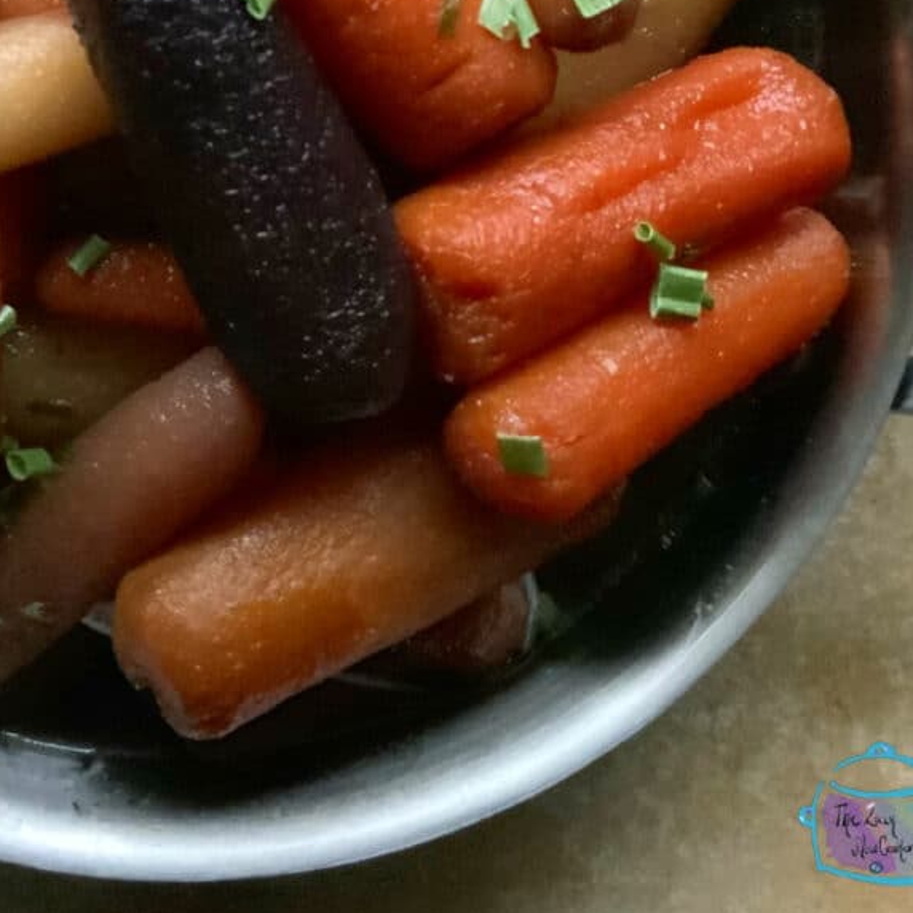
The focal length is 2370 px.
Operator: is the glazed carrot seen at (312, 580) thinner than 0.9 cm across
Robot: No.
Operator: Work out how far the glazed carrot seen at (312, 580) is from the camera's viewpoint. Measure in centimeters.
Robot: That's 24.7 cm.
